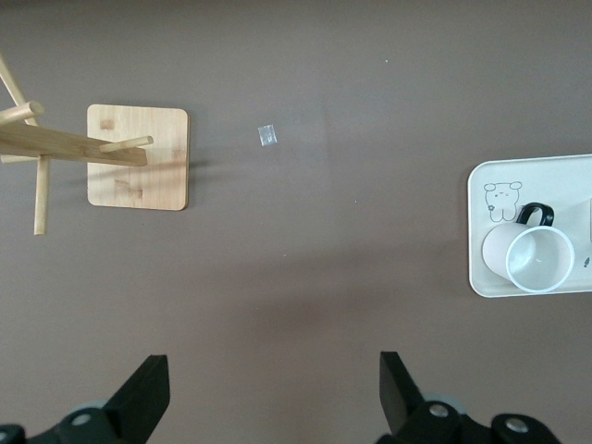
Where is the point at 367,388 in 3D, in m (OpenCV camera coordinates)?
(0.118, 0.278, 0.612)

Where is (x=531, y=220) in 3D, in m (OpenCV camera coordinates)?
(0.373, -0.009, 0.570)

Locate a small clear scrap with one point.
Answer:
(265, 135)

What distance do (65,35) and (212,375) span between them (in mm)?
599

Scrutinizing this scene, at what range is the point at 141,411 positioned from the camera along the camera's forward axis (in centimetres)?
12.3

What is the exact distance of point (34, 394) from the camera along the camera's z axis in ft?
2.064

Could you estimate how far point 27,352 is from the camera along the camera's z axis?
620mm

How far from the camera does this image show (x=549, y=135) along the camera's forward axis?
1.818 feet

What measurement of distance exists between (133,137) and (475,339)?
2.128ft

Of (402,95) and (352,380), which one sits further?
(352,380)

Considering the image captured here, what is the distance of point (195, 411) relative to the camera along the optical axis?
62.5 centimetres

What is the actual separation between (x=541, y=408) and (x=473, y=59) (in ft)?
1.931

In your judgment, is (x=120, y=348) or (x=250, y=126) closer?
(x=250, y=126)

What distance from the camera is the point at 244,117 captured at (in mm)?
564

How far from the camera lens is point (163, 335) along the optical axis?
0.610 meters

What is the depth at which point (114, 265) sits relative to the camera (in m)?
0.598

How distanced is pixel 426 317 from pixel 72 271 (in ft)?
1.969

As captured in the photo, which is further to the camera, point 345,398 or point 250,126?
point 345,398
